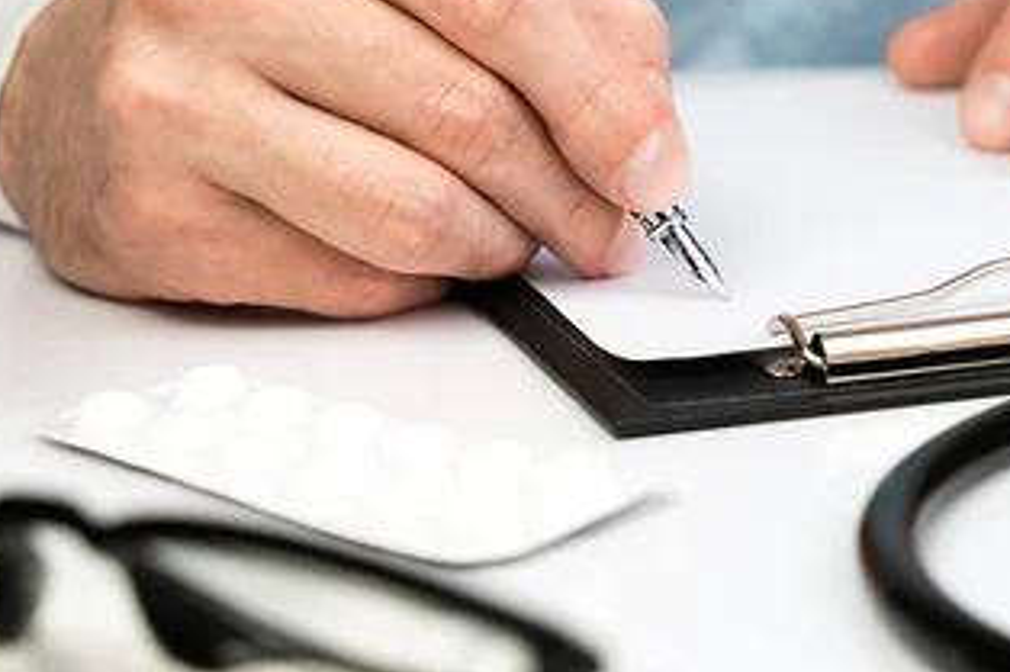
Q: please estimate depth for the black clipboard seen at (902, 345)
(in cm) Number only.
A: 57.5
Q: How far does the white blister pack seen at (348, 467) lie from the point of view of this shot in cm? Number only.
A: 52.4
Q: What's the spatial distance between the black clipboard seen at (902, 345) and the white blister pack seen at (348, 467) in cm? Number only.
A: 10.7
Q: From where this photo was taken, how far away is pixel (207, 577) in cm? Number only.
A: 44.7
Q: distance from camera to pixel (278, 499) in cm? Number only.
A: 51.7
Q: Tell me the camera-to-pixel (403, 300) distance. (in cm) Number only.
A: 62.4
